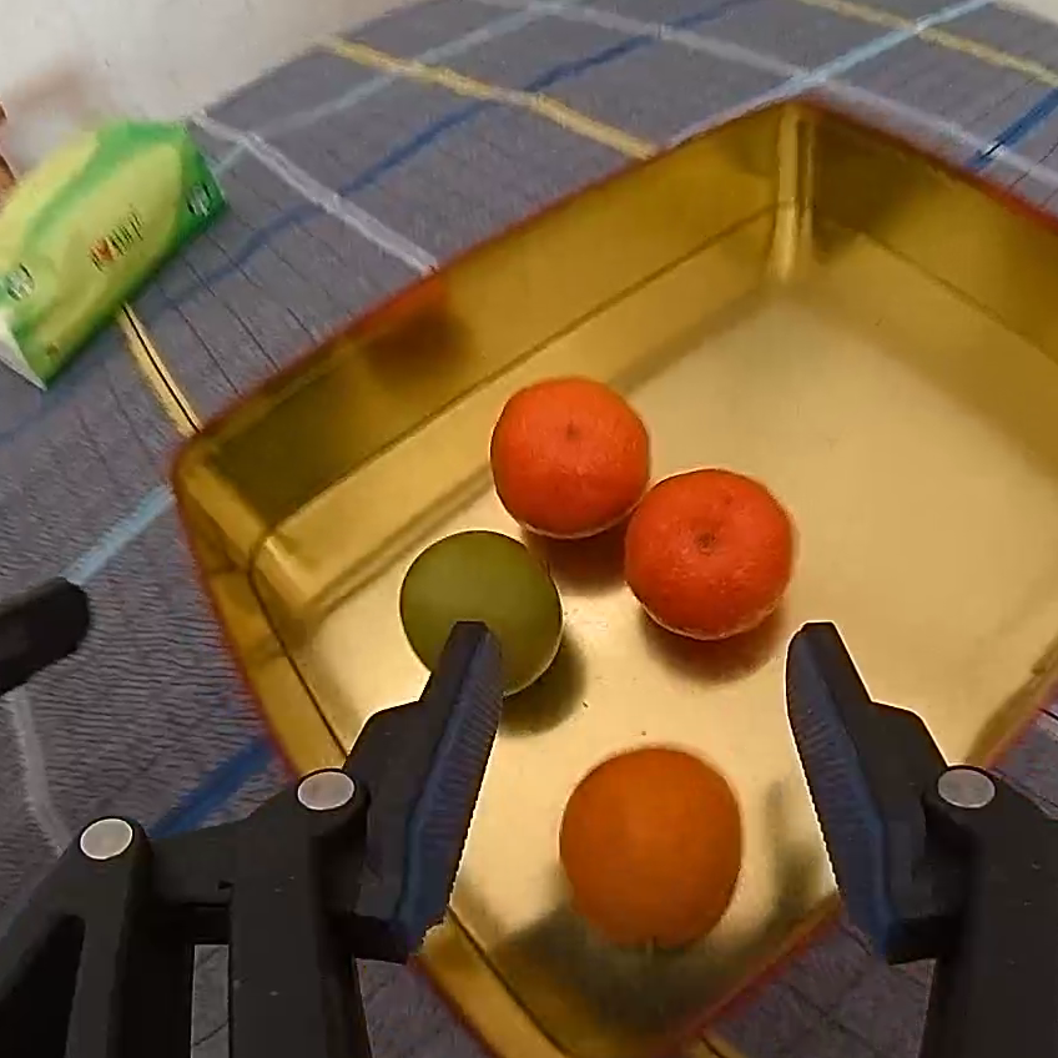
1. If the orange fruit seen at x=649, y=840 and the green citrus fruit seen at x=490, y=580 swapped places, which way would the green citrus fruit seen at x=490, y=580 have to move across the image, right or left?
Right
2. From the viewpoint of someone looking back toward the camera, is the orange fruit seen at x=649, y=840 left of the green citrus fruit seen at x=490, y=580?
Yes
